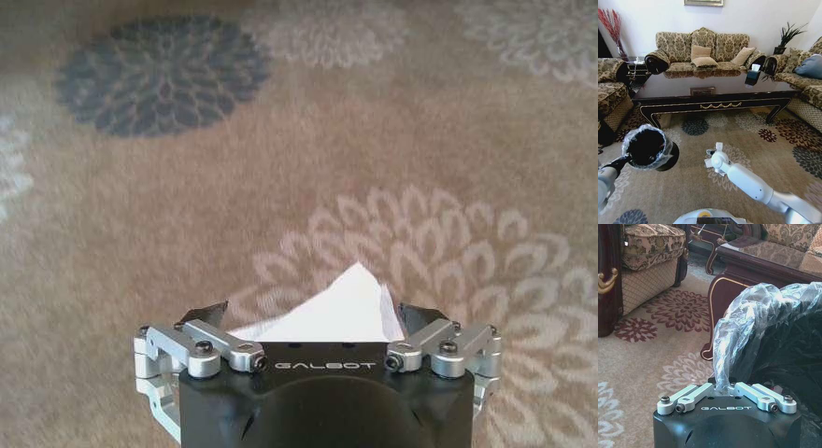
Q1. Find the depth of the napkin at (341, 305). Report lengths in centimetres.
A1. 36.2 centimeters

Q2. Find the depth of point (407, 239). Report lengths in centimetres.
A2. 44.7 centimeters

Q3. Find the depth of point (540, 20). Report lengths in centimetres.
A3. 74.6 centimeters

Q4. Find the depth of point (200, 219). Report lengths in centimetres.
A4. 45.8 centimeters

